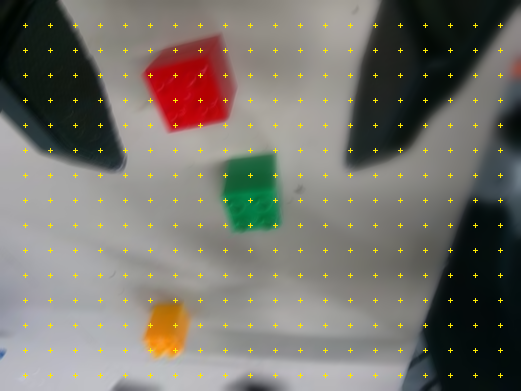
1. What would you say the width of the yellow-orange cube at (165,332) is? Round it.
Side to side, the width of the yellow-orange cube at (165,332) is about 0.04 meters.
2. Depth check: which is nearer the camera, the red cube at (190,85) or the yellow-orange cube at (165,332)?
Depth-wise, of the red cube at (190,85) and the yellow-orange cube at (165,332), the nearer is the red cube.
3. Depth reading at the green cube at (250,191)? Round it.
The camera sees the green cube at (250,191) at a depth of 0.18 meters.
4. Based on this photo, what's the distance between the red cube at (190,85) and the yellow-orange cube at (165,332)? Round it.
A straight line from the red cube at (190,85) to the yellow-orange cube at (165,332) would be 0.24 meters long.
